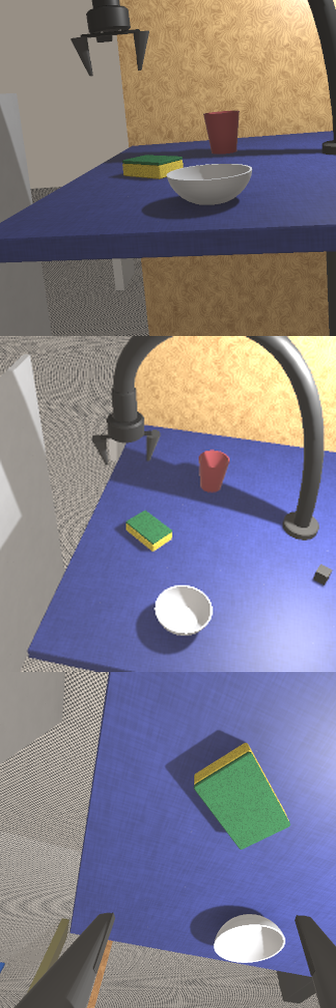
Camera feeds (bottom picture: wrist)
Tell me how far the end effector's fingertips are from the sponge @ (241, 797). I need it in centimetres. Just the number.
Answer: 17.3
How far should you strafe to line up with the bowl in centimetres?
Answer: 7.5 to the right
what's the forward distance to the bowl from the fingertips along the gripper's axis
I need it in centimetres. Just the number.
Answer: 19.5
